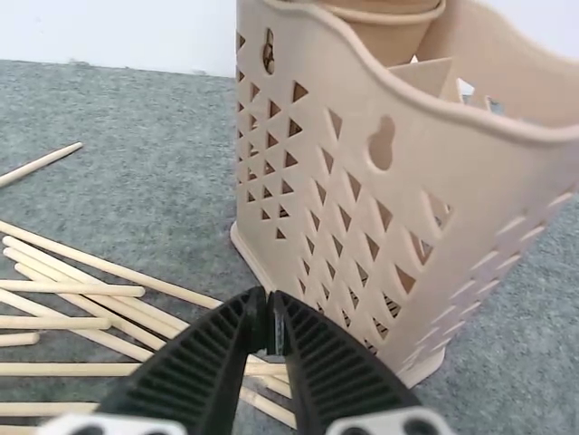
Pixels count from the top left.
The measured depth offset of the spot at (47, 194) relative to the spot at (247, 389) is 78 millimetres.
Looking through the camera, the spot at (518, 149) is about 91 millimetres away.
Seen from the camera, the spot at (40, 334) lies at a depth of 201 millimetres.
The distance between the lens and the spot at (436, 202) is 113 millimetres.
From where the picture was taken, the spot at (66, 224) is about 253 millimetres away.
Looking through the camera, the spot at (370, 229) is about 140 millimetres away.
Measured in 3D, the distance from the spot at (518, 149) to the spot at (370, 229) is 58 millimetres.
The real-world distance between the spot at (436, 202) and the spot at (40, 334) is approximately 197 millimetres.
